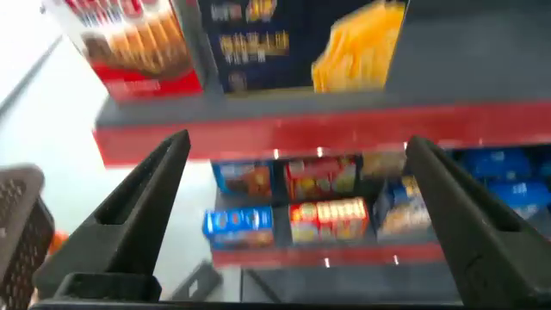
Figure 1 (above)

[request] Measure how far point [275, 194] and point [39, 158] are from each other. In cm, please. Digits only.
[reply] 138.4
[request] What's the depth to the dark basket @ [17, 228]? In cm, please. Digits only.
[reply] 27.3
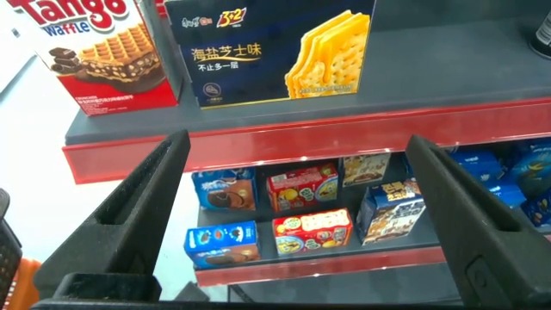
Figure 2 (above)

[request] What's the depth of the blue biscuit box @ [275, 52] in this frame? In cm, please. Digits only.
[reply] 23.0
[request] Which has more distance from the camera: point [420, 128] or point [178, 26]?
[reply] point [420, 128]
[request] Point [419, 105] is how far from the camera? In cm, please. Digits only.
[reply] 26.2
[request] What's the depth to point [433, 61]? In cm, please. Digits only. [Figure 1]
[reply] 28.5
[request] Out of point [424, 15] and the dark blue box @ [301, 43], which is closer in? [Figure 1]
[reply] dark blue box @ [301, 43]
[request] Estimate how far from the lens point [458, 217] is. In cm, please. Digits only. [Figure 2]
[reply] 9.1
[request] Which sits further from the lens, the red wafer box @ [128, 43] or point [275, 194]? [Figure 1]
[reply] point [275, 194]
